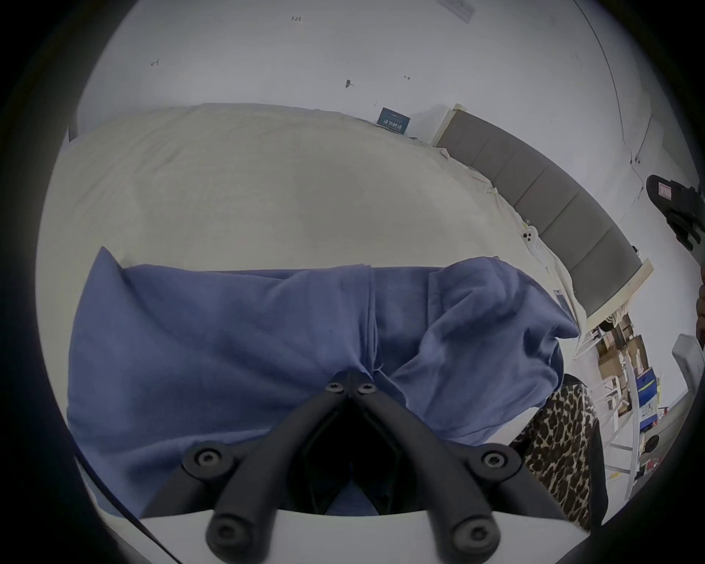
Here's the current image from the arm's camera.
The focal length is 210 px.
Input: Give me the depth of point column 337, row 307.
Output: Around 13.3 cm.
